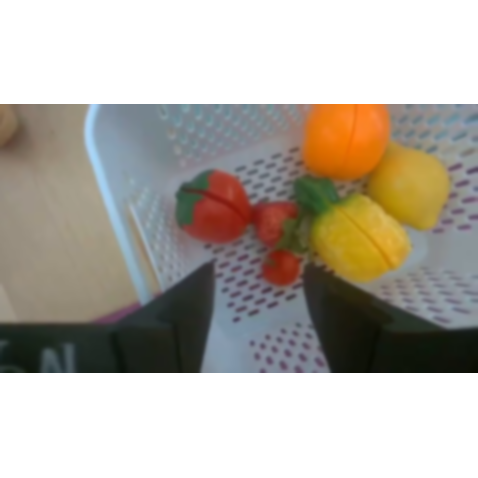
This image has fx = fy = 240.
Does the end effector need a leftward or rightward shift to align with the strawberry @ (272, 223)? Right
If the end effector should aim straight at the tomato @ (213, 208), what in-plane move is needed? Left: 2.4 cm and up: 2.3 cm
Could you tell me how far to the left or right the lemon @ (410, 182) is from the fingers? Right: 9.5 cm
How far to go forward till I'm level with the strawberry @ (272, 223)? 4.6 cm
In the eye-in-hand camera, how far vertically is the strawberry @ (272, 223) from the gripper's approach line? Up: 1.1 cm
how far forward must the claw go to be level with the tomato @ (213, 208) 3.5 cm
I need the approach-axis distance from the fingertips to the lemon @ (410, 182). 5.5 cm
